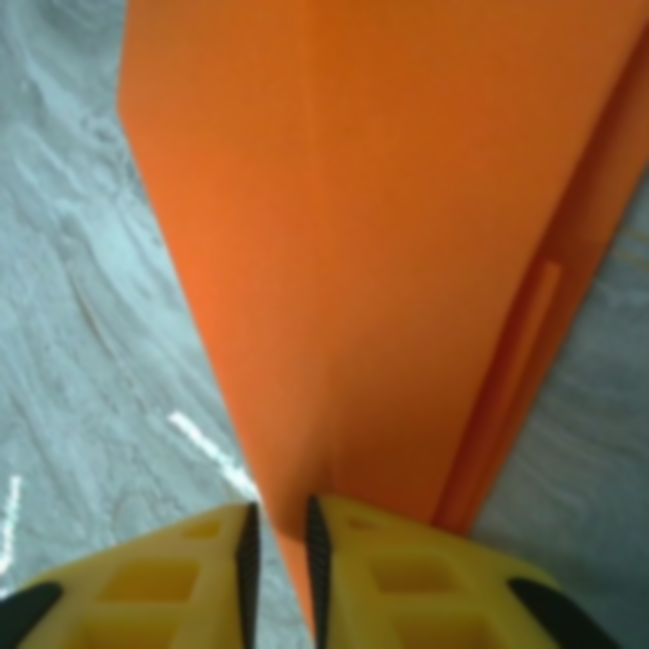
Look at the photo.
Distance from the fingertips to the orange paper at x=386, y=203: 2.3 inches.
